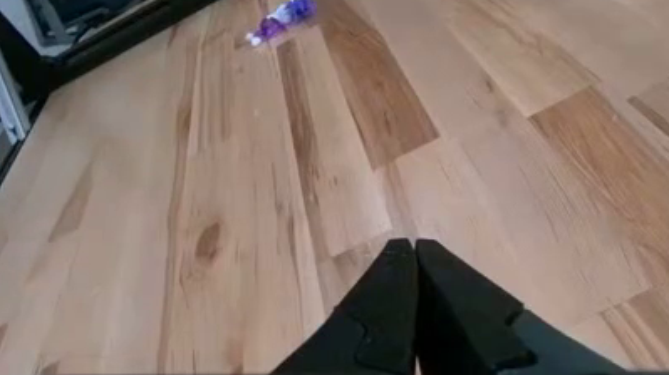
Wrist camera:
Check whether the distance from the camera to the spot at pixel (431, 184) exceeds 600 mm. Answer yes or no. no
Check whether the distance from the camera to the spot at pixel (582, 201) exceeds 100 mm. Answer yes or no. yes
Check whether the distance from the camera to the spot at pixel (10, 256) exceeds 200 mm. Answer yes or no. yes
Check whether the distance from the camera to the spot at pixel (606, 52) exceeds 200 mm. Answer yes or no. yes
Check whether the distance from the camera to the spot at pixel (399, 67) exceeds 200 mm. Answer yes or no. yes
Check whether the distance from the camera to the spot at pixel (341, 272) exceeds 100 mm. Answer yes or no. yes
